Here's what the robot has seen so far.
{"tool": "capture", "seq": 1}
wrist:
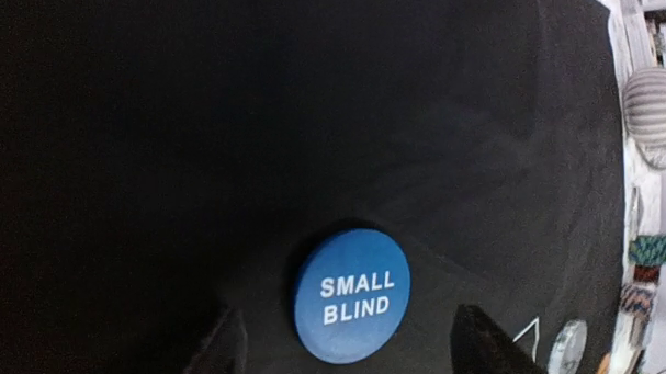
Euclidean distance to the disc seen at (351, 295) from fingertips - 1 in
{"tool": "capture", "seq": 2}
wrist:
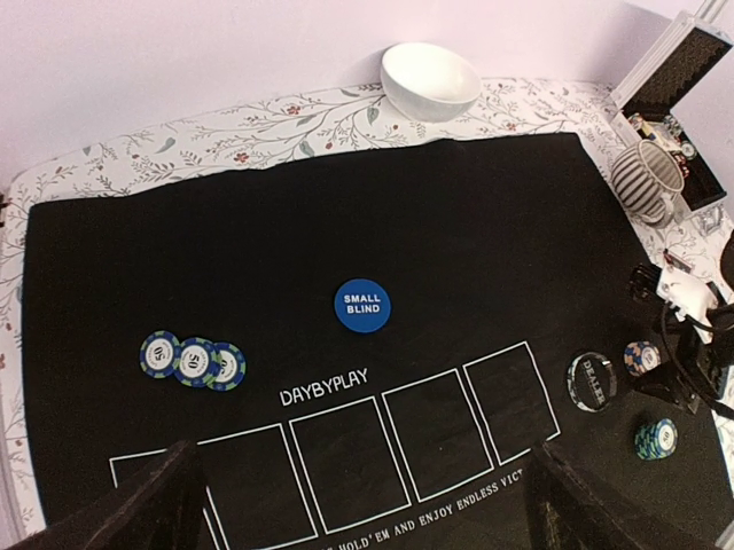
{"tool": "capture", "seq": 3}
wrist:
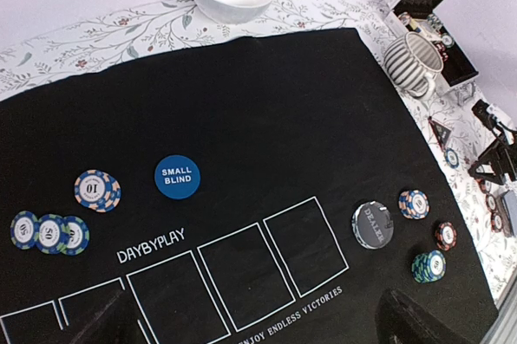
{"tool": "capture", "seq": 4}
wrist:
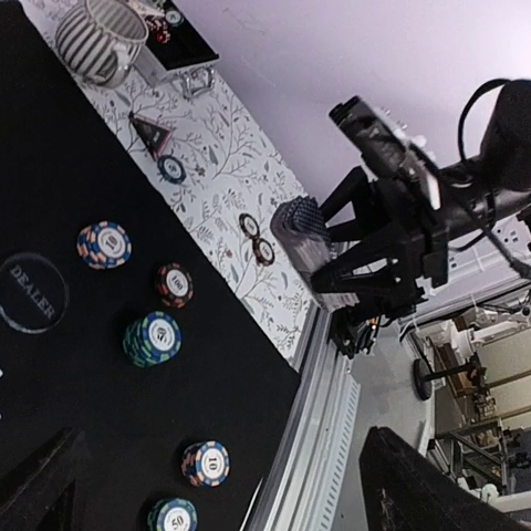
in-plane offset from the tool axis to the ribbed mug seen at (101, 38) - left: 5 in, up: 6 in
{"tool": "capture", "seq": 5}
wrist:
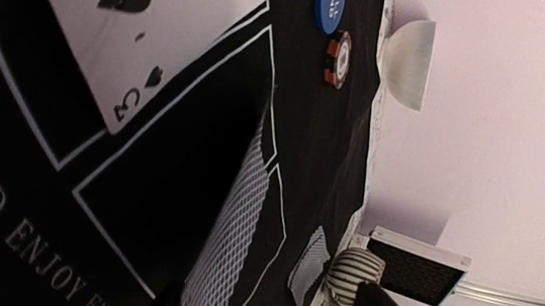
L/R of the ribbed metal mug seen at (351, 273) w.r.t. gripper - right
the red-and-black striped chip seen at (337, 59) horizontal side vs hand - right
